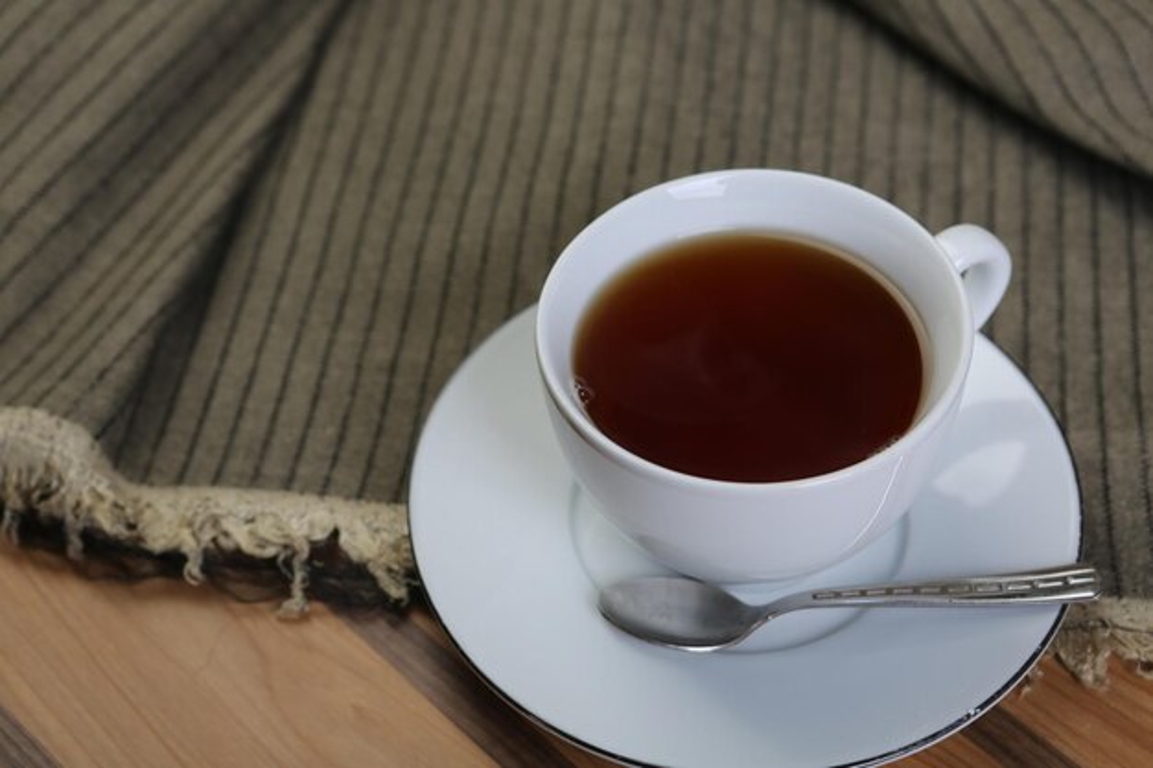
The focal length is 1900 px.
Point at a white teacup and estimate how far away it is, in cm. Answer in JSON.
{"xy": [791, 505], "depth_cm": 39.5}
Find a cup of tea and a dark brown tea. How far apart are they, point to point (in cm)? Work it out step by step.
Cup of tea: at (761, 365), depth ~ 44.6 cm
Dark brown tea: at (750, 358), depth ~ 44.8 cm
Difference in the image plane ~ 0.3 cm
Depth difference = 44.8 - 44.6 = 0.2 cm
Straight-line distance = sqrt(difference in the image plane**2 + depth difference**2) = sqrt(0.3**2 + 0.2**2) = 0.4 cm
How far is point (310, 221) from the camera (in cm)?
56.6
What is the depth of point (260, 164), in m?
0.585
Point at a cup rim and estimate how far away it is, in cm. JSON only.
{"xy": [741, 485], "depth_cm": 39.3}
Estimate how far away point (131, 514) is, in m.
0.484
